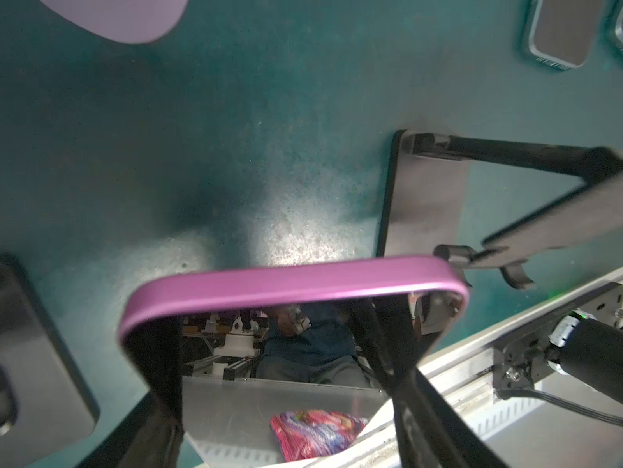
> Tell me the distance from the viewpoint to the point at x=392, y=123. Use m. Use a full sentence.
In this image, the depth of the point at x=392, y=123 is roughly 0.198 meters.
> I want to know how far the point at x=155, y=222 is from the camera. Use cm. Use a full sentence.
In this image, the depth of the point at x=155, y=222 is roughly 14.8 centimeters.
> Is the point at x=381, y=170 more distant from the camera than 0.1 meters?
Yes
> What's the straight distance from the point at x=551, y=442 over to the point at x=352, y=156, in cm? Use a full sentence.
The direct distance between the point at x=551, y=442 and the point at x=352, y=156 works out to 45.9 centimeters.
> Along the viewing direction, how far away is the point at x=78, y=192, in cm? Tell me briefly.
The depth of the point at x=78, y=192 is 12.9 centimeters.
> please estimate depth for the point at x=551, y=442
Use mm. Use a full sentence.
Relative to the camera, the point at x=551, y=442 sits at a depth of 387 millimeters.
